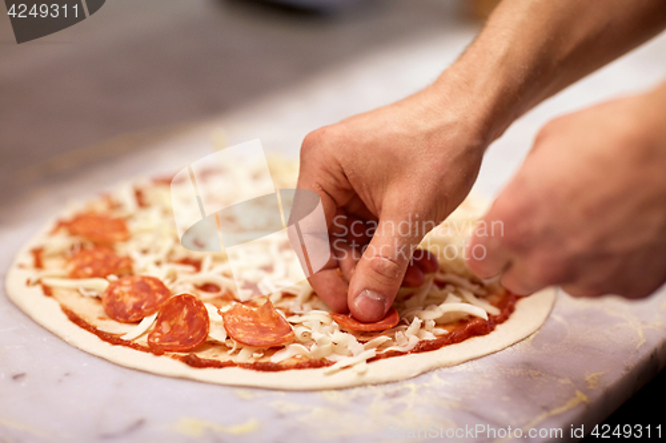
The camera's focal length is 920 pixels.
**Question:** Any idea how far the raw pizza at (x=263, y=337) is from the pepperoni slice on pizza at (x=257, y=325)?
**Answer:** ~0.010 m

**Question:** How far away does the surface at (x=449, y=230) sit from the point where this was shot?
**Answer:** ~0.610 m

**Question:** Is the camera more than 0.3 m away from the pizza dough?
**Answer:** Yes

